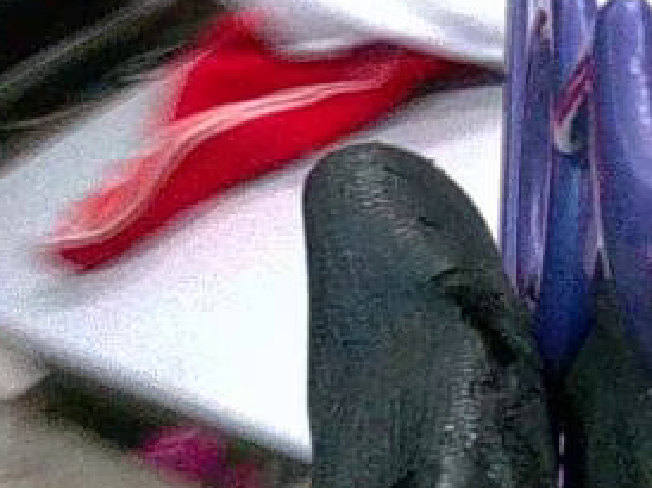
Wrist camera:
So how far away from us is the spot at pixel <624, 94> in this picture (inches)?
Depth: 2.9 in.
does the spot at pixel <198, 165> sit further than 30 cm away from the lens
yes
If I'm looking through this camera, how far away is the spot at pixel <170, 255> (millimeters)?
520 mm or so.
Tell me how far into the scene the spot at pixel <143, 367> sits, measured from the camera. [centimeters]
Approximately 42.0 cm.
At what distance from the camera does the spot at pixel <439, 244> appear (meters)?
Roughly 0.076 m from the viewpoint.
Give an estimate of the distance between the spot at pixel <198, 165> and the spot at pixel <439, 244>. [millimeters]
They're about 434 mm apart.
